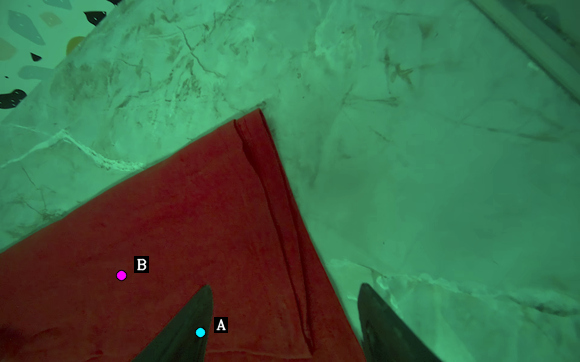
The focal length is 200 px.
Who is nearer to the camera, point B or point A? point A
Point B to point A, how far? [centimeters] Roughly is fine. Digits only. 17
